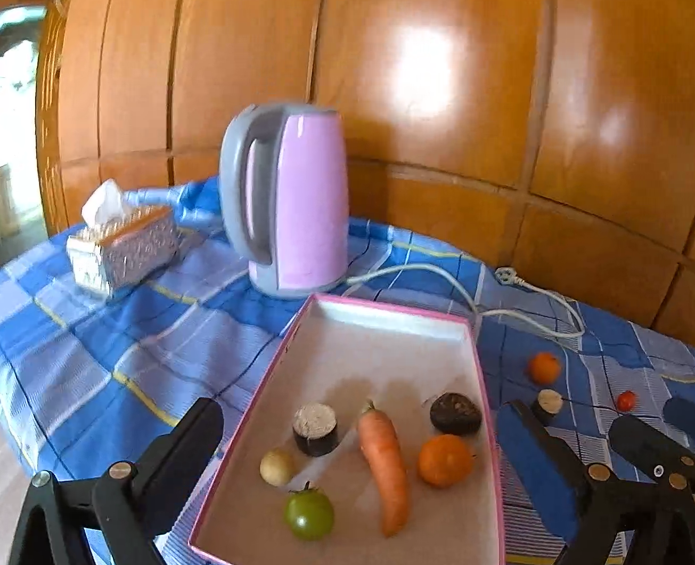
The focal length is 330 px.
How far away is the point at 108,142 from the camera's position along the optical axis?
0.717 meters

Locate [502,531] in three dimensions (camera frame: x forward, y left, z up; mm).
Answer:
(145, -97, -155)

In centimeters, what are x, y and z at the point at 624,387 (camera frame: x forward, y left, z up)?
(30.4, -37.1, -13.3)

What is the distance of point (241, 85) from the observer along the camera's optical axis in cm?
54.7

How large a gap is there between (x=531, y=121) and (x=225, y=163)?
17.87 inches

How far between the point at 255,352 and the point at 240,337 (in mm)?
31

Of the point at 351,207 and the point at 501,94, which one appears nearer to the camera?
the point at 501,94

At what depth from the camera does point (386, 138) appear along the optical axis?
0.517 meters

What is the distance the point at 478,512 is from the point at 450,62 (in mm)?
580

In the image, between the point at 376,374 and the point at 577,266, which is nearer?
the point at 376,374

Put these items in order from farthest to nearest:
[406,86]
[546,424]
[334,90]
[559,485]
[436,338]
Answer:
[334,90] → [406,86] → [436,338] → [546,424] → [559,485]

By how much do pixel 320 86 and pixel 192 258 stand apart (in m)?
0.372

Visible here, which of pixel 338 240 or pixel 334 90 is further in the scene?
pixel 334 90

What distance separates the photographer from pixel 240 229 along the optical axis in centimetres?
33.2

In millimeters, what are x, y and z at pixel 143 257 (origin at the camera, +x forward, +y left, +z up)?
(430, 312, 43)

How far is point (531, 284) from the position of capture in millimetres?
531

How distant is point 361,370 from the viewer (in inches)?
12.34

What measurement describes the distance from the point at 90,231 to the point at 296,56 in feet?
1.489

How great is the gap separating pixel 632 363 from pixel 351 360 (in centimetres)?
42.8

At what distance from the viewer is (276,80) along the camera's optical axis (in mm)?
525

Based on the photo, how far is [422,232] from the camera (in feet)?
1.848

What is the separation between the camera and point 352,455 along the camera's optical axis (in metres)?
0.227

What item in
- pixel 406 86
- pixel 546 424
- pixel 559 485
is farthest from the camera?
pixel 406 86
